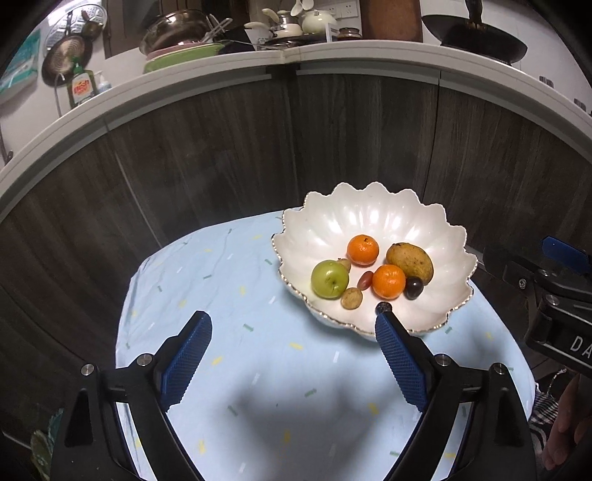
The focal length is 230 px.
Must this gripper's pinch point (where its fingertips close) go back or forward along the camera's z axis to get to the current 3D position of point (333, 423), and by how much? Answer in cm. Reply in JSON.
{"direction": "forward", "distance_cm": 5.7}

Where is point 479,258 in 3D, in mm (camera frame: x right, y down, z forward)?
(415, 16, 384)

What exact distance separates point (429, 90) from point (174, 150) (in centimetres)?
50.4

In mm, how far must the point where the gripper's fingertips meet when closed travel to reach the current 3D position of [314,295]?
160

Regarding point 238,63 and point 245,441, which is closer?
point 245,441

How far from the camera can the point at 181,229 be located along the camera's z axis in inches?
18.99

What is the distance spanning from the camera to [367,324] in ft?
0.837

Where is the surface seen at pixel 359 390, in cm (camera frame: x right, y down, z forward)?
(7.2, 15.4, 21.0)

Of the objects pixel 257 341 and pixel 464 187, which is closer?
pixel 257 341

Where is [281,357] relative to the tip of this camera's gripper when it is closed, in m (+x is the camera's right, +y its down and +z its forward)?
(-0.014, 0.092, 0.119)

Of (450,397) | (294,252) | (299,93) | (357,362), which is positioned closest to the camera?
(450,397)

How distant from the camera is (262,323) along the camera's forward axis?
28.5 centimetres

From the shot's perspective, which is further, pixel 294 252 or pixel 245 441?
pixel 294 252

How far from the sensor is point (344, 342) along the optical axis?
256 mm

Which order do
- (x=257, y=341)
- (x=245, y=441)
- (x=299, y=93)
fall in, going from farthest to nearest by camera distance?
1. (x=299, y=93)
2. (x=257, y=341)
3. (x=245, y=441)

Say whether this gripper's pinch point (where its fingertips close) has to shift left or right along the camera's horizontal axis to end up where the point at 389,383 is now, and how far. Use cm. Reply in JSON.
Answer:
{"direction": "right", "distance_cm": 10.8}

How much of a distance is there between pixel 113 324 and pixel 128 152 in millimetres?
410

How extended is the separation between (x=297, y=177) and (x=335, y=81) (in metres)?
0.335

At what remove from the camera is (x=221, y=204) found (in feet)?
1.753

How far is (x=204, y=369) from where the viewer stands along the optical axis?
239 millimetres

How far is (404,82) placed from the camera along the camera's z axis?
0.299m

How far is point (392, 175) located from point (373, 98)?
0.177m

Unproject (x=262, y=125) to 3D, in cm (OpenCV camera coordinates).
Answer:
(-7.9, -31.5, 50.8)

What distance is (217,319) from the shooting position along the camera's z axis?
293 millimetres

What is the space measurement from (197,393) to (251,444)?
89mm

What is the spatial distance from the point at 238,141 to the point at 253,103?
0.105 metres

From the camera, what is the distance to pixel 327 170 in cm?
58.2
